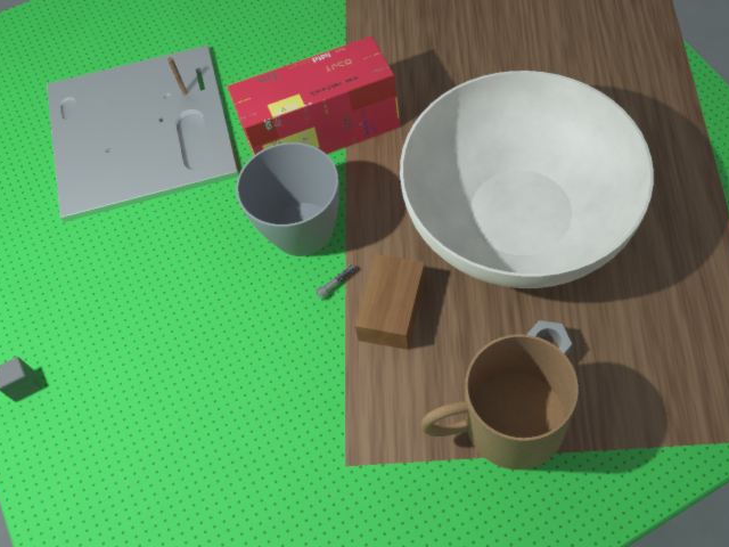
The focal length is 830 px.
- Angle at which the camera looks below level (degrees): 60
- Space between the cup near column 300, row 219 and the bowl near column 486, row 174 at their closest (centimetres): 6
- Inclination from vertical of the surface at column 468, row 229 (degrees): 65
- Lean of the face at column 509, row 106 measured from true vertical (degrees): 34
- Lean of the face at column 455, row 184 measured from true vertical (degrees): 61
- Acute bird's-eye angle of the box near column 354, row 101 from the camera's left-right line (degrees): 22
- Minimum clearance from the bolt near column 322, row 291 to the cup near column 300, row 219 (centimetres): 3
